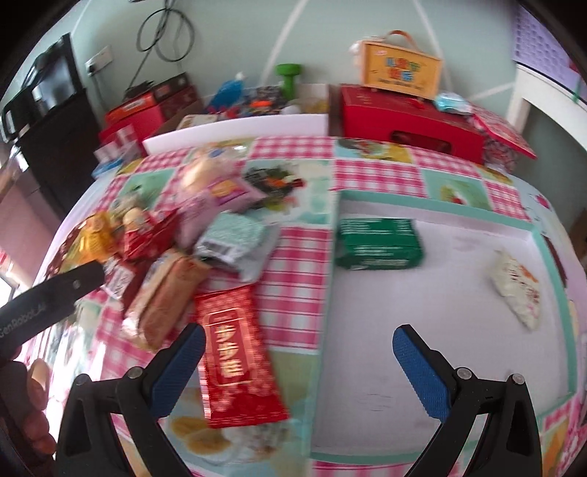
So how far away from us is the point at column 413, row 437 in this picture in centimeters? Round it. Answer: 11 cm
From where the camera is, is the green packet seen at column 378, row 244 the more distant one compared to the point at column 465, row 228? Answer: Nope
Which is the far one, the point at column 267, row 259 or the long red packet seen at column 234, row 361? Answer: The point at column 267, row 259
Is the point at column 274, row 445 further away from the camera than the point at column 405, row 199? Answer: Nope
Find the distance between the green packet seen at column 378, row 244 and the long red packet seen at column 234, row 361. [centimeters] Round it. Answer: 15 cm
